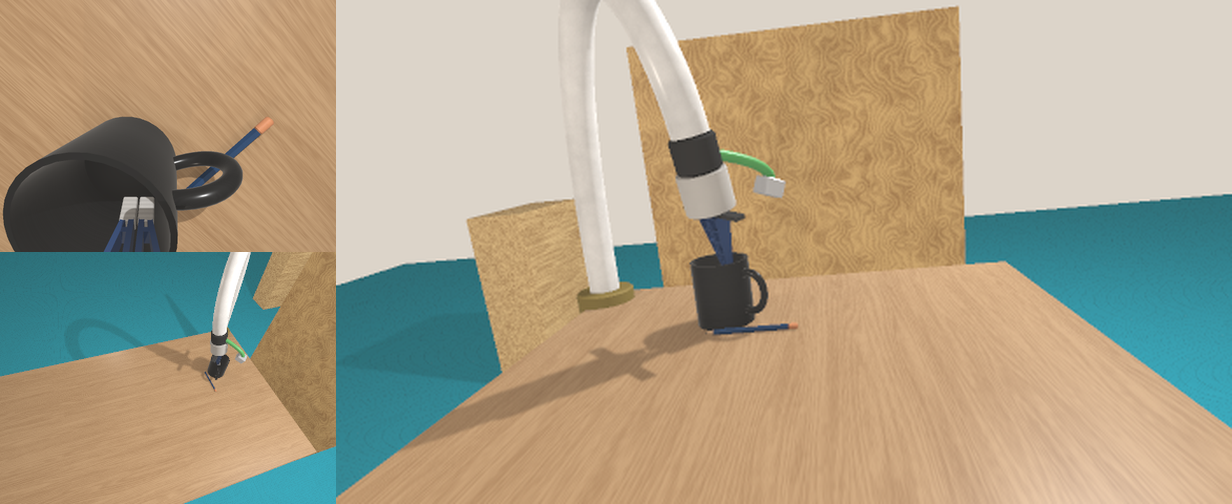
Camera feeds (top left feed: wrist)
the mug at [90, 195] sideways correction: Left: 4.3 cm
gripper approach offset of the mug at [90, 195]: 4.4 cm
